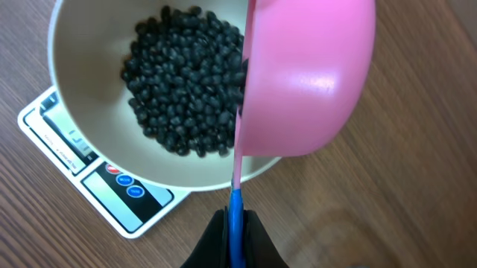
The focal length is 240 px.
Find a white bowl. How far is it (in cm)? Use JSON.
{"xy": [92, 36], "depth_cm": 16.5}
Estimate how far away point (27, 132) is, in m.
0.210
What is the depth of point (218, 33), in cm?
20.7
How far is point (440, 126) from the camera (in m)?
0.308
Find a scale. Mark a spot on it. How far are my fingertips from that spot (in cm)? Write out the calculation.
Where the fingertips would meet: at (235, 222), depth ≈ 9.5 cm
Scale: at (133, 203), depth ≈ 22.1 cm
Ahead = object depth − fingertip depth = 22.1 − 9.5 = 12.6 cm
Right of the fingertips ≈ -9.4 cm
Down from the fingertips ≈ 3.0 cm
Total distance = √(ahead² + right² + down²) = √(12.6² + (-9.4)² + 3.0²) = 16.0 cm
